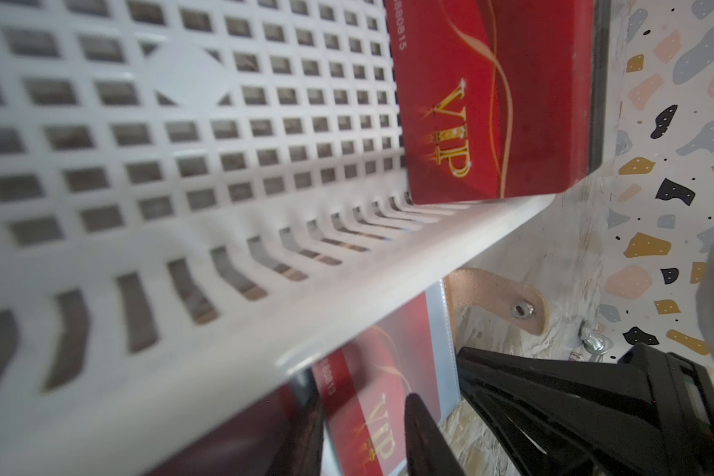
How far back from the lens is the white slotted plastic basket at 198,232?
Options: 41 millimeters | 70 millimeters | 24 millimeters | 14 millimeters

70 millimeters

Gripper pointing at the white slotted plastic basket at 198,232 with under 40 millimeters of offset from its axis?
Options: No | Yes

No

